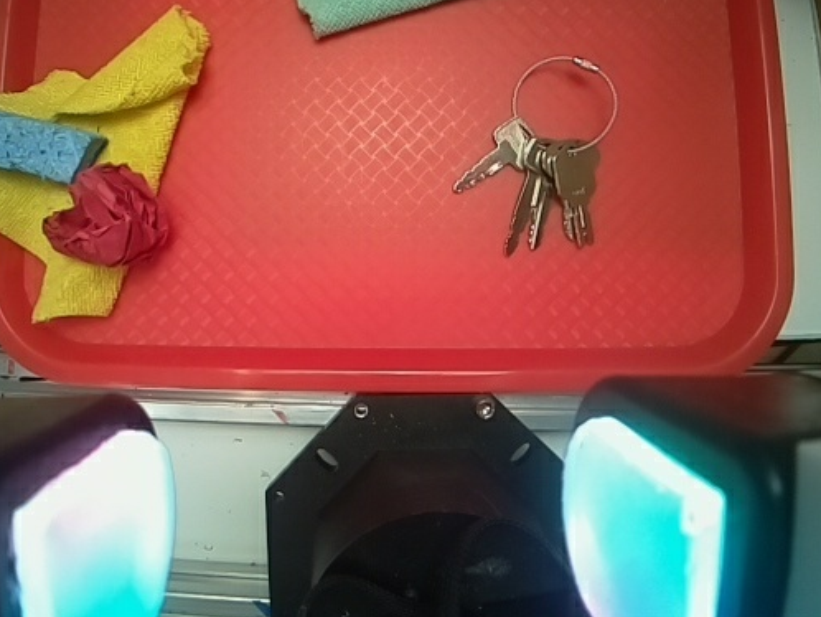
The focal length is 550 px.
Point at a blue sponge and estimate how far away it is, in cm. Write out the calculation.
Location: (20, 139)
Opposite edges: (15, 170), (28, 117)
Span in pixels = sqrt((28 - 15)^2 + (170 - 117)^2) = 55 px
Actual span ≈ 2.6 cm
Distance from the camera = focal length * actual span / span in pixels = 550 * 2.6 / 55 = 26.0 cm
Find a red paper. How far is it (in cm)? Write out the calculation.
Location: (109, 215)
Opposite edges: (83, 261), (142, 178)
Span in pixels = sqrt((142 - 83)^2 + (261 - 178)^2) = 102 px
Actual span ≈ 4.6 cm
Distance from the camera = focal length * actual span / span in pixels = 550 * 4.6 / 102 = 24.8 cm
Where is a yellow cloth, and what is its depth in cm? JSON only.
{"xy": [140, 91], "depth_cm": 26.0}
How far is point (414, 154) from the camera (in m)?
0.279
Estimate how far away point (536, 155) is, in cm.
27.4
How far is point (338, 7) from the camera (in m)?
0.277
